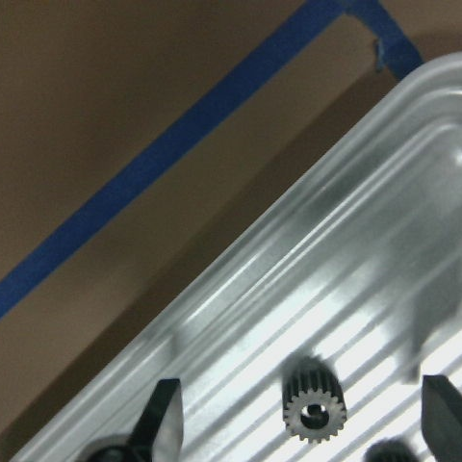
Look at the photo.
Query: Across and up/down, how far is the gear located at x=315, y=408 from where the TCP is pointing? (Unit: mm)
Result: right 5 / down 4
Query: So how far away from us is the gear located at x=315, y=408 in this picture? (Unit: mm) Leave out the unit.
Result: 156
